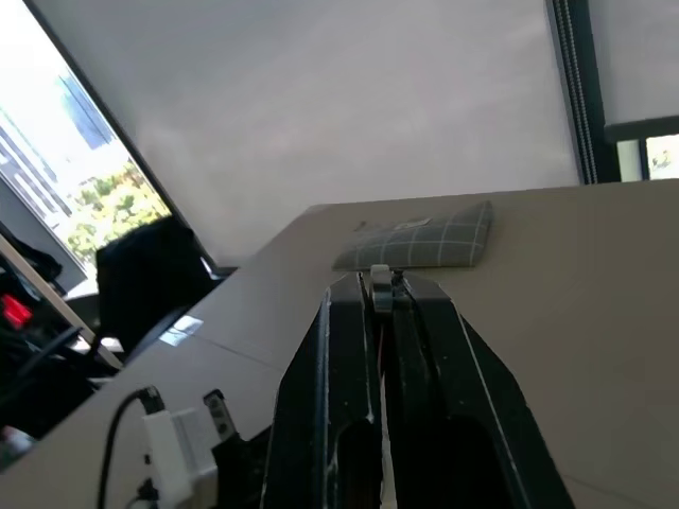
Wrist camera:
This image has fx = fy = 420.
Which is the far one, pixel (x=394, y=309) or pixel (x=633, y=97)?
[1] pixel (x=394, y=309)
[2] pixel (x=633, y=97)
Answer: [2] pixel (x=633, y=97)
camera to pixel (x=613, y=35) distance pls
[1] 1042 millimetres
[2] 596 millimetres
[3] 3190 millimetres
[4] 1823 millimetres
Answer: [2] 596 millimetres
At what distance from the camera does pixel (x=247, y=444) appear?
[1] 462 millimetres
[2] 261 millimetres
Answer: [2] 261 millimetres
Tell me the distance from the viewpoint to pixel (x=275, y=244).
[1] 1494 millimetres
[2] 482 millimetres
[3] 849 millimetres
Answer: [3] 849 millimetres
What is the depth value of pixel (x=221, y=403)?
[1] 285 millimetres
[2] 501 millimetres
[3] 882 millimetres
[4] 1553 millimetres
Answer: [1] 285 millimetres
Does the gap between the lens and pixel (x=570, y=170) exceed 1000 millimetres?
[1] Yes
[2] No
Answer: [2] No
